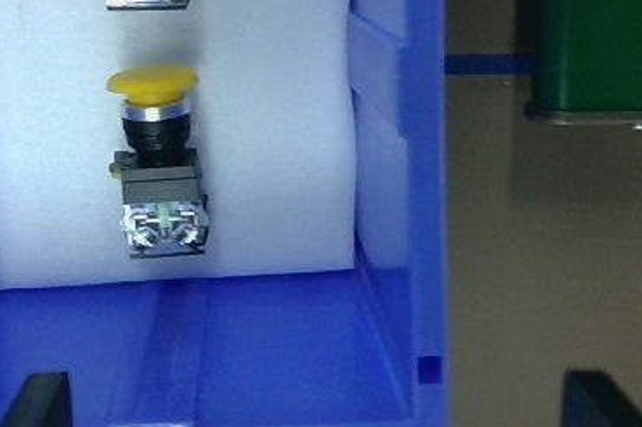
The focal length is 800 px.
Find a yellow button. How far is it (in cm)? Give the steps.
Location: (158, 85)
Edge pixels: (110, 90), (196, 81)
Span in pixels = sqrt((196 - 110)**2 + (90 - 81)**2) = 86 px
Real span ~ 3.6 cm
Distance from the camera = focal length * real span / span in pixels = 800 * 3.6 / 86 = 33.5 cm
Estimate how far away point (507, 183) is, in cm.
40.2
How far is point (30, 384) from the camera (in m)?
0.139
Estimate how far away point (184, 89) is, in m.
0.345
